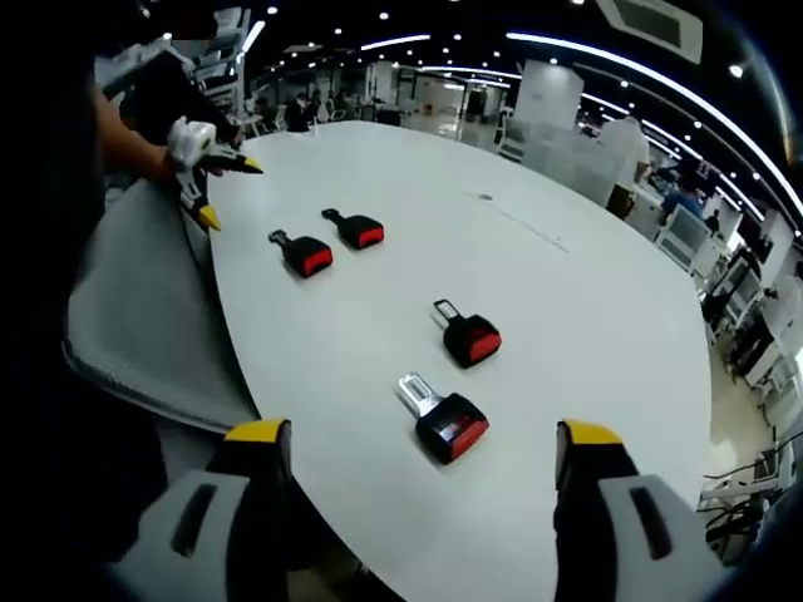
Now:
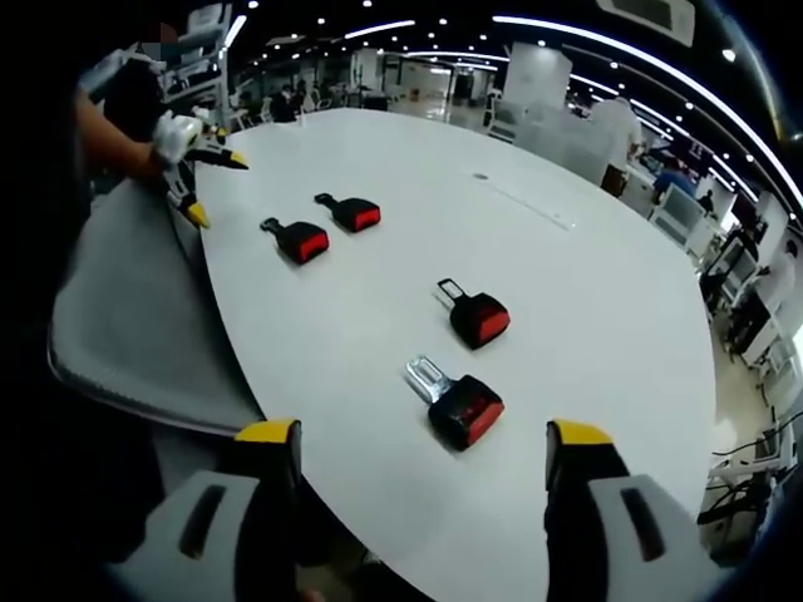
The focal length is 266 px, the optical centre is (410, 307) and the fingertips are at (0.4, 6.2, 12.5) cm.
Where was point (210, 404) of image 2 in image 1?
[212, 403]
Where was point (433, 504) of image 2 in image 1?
[416, 514]
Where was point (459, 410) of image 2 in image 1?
[444, 426]
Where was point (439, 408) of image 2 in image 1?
[426, 422]
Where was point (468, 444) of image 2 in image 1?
[452, 459]
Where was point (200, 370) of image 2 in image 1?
[204, 371]
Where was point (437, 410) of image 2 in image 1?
[424, 425]
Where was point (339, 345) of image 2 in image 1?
[337, 358]
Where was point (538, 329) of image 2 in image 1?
[531, 348]
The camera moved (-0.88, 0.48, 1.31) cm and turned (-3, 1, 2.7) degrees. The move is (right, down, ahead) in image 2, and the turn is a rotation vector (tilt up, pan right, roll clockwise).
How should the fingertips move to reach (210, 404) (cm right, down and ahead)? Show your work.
Match in image 1: (212, 403)
Lens distortion: too large to triangulate
Estimated depth ≈ 18.2 cm
Right of the camera ≈ -18.5 cm
Down from the camera ≈ 9.0 cm
Offset = (right, down, depth) − fingertips = (-18.5, 9.0, 18.2) − (0.4, 6.2, 12.5) = (-18.9, 2.8, 5.7) cm
Between the fingers? no
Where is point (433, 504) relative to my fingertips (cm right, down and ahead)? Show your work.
Match in image 1: (416, 514)
Lens distortion: too large to triangulate
Estimated depth ≈ 16.2 cm
Right of the camera ≈ 1.8 cm
Down from the camera ≈ 15.1 cm
Offset = (right, down, depth) − fingertips = (1.8, 15.1, 16.2) − (0.4, 6.2, 12.5) = (1.4, 8.9, 3.7) cm
Between the fingers? no
